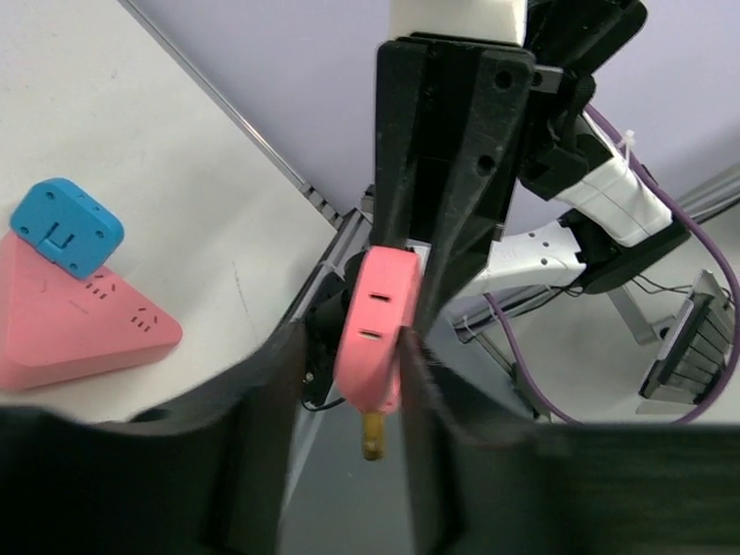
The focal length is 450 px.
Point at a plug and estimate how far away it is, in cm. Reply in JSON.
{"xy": [58, 219], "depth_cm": 32.0}
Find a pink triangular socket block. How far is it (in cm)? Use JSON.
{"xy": [67, 328], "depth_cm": 31.6}
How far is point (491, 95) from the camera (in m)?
0.18
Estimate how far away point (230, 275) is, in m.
0.51
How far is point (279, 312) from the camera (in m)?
0.54
